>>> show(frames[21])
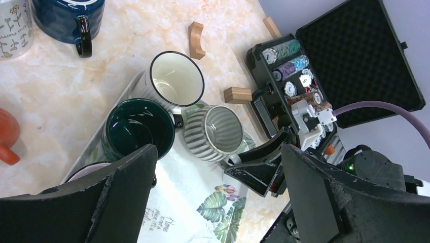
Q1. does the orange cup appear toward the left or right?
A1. Left

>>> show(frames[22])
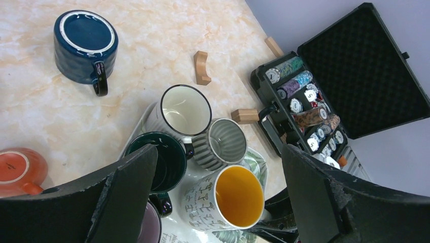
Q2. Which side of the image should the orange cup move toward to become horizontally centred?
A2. Right

